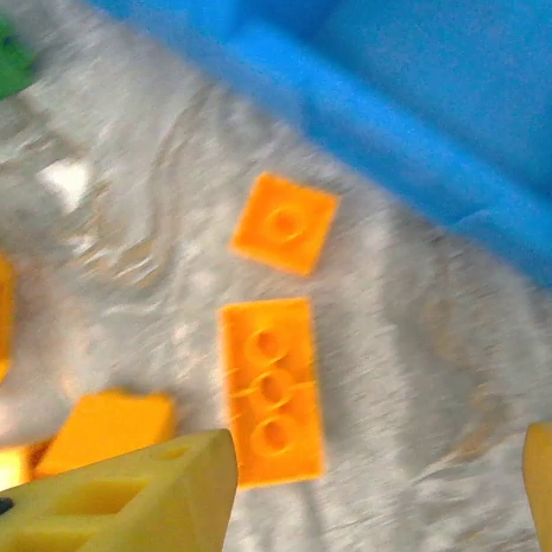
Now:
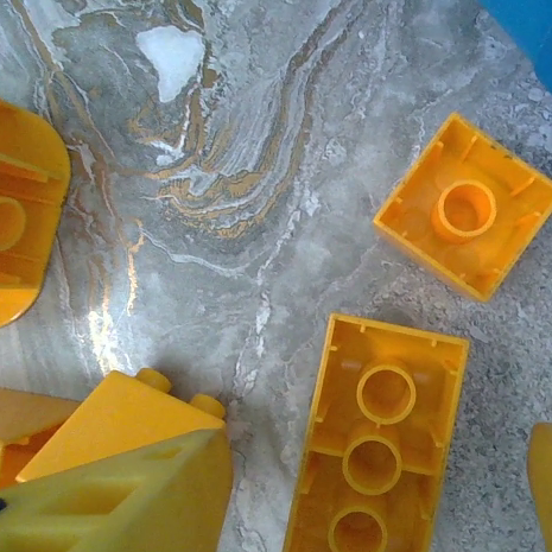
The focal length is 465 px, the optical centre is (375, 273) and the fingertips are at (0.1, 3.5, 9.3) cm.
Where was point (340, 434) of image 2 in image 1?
[246, 381]
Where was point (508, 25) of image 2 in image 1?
[282, 111]
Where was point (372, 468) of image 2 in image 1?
[271, 394]
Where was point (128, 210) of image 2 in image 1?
[65, 289]
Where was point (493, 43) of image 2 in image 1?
[282, 123]
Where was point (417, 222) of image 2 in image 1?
[258, 240]
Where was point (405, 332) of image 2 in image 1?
[267, 304]
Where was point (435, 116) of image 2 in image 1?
[255, 176]
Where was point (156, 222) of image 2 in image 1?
[87, 291]
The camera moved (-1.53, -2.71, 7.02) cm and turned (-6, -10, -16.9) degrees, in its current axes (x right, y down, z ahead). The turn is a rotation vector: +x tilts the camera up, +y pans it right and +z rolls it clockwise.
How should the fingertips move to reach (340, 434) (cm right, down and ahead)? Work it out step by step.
In image 1: (246, 381)
Lens distortion: small
Corrected for the turn = (246, 381) rotated by (6, 10, 16.9) degrees = (313, 300)
Parallax in y = 300 - 434 = -134 px
Pixels from centre = 300 - 273 = 27 px
Depth = (focal length · move down - pixels from centre · move ahead) / parallax = (465 · (-2.71) - 27 · 7.02) / (-134) = (-1260.15 - 189.54) / (-134) = -1449.69 / (-134) = 10.8 cm
Right of the camera = (x - centre x) · depth / focal length = (340 - 375) · 10.8 / 465 = -0.8 cm
Down from the camera = (y - centre y) · depth / focal length = (434 - 273) · 10.8 / 465 = 3.7 cm
From the fingertips = (right, down, depth) - fingertips = (-0.8, 3.7, 10.8) - (0.1, 3.5, 9.3) = (-0.9, 0.2, 1.5) cm
Between the fingers? maybe
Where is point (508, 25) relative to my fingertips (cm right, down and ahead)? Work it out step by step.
In image 1: (282, 111)
Lens distortion: small
Corrected for the turn = (282, 111) rotated by (6, 10, 16.9) degrees = (421, 48)
Parallax in x = 421 - 508 = -87 px
Pixels from centre = 421 - 375 = 46 px
Depth = (focal length · move right - pixels from centre · move ahead) / parallax = (465 · (-1.53) - 46 · 7.02) / (-87) = (-711.45 - 322.92) / (-87) = -1034.37 / (-87) = 11.9 cm
Right of the camera = (x - centre x) · depth / focal length = (508 - 375) · 11.9 / 465 = 3.4 cm
Down from the camera = (y - centre y) · depth / focal length = (25 - 273) · 11.9 / 465 = -6.3 cm
From the fingertips = (right, down, depth) - fingertips = (3.4, -6.3, 11.9) - (0.1, 3.5, 9.3) = (3.3, -9.8, 2.6) cm
Between the fingers? no
